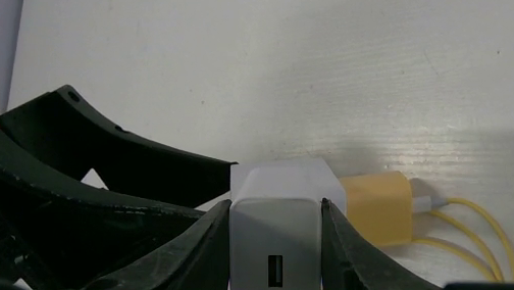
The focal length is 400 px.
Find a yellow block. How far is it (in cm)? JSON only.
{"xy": [378, 198], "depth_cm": 23.2}
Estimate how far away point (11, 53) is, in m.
0.696
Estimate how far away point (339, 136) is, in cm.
29.1
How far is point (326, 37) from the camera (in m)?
0.307
